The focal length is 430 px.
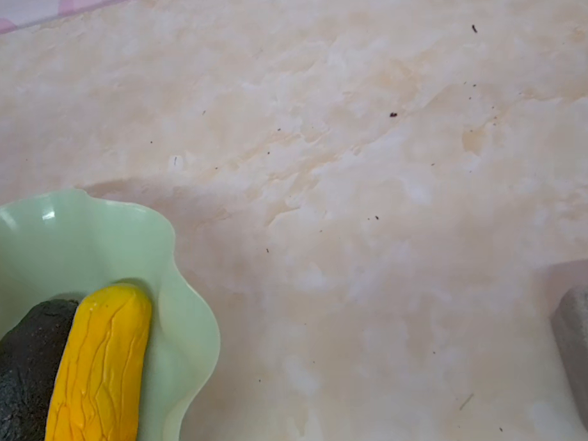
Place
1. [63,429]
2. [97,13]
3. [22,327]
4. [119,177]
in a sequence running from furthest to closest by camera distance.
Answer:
[97,13], [119,177], [22,327], [63,429]

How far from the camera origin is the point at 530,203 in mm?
271

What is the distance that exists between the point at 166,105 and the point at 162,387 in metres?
0.23

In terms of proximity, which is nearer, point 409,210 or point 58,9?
point 409,210

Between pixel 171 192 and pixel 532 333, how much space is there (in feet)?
0.85

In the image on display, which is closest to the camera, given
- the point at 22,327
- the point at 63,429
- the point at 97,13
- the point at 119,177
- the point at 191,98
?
the point at 63,429

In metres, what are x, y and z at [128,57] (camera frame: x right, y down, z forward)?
(-0.161, -0.145, 0.422)

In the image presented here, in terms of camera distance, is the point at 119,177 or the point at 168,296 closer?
the point at 168,296

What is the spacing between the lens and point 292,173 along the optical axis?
0.32 metres

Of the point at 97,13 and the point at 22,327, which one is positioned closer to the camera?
the point at 22,327

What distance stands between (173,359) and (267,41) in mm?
268

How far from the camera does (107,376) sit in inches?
9.08

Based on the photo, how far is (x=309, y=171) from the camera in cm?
31.6

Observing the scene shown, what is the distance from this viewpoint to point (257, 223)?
304 mm

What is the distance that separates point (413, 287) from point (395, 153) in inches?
3.74

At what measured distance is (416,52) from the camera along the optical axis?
34.9 cm

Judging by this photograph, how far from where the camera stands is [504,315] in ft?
0.80

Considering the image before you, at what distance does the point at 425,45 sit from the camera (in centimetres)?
35.1

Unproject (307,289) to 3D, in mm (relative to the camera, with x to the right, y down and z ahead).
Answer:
(8, 42, 272)

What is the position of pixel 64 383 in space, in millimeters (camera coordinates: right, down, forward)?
(-124, 82, 224)

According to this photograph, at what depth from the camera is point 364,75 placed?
349mm

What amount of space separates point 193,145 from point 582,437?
30.7 centimetres

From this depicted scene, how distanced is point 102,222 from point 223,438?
0.14 metres
